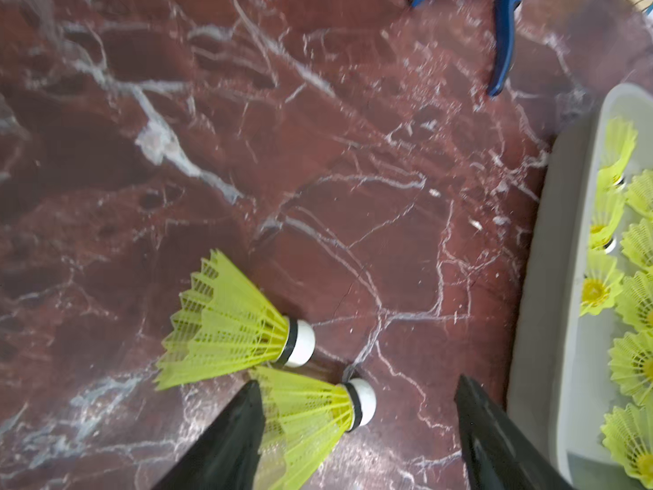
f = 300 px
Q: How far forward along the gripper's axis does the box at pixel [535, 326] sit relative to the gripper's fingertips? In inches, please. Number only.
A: 4.6
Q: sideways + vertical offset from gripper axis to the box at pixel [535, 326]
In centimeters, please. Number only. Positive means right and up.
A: [+14.2, -9.2]
